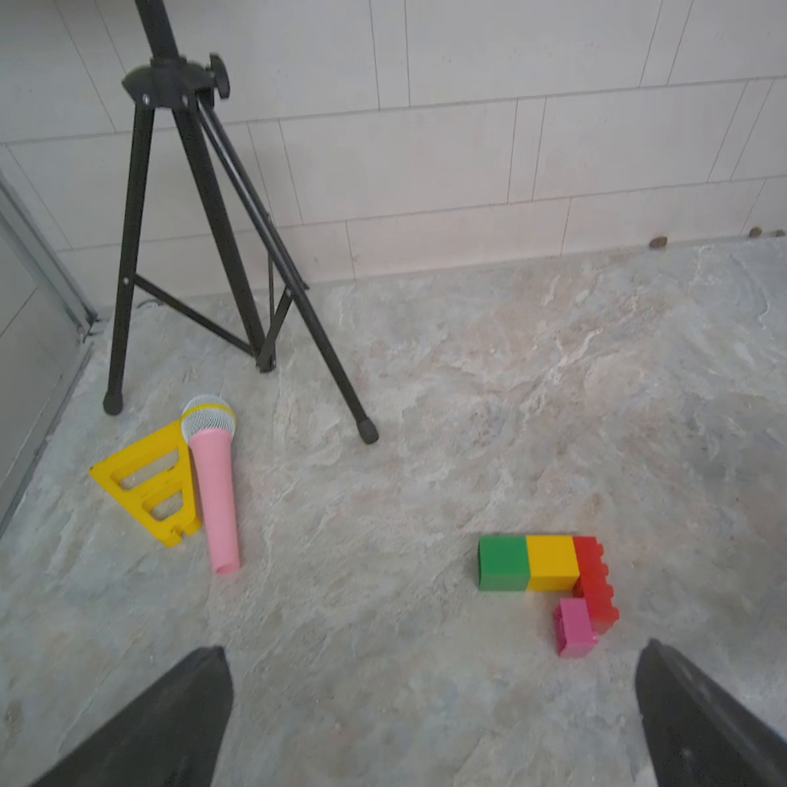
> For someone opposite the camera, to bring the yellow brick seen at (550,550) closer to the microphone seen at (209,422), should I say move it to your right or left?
Right
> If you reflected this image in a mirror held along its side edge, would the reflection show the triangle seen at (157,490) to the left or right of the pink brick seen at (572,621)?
Right
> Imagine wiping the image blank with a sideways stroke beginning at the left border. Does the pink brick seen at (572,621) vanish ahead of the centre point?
No
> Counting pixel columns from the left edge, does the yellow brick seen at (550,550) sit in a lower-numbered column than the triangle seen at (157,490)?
No
